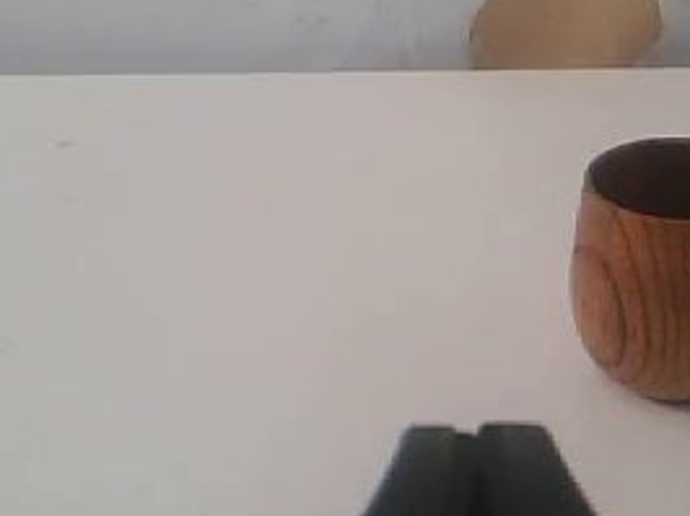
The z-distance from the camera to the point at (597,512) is 39.8 cm.
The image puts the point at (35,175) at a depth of 63.7 cm.
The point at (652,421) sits 43.5 cm from the camera.
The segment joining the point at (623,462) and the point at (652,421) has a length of 2.5 cm.
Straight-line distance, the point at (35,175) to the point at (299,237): 15.2 cm.
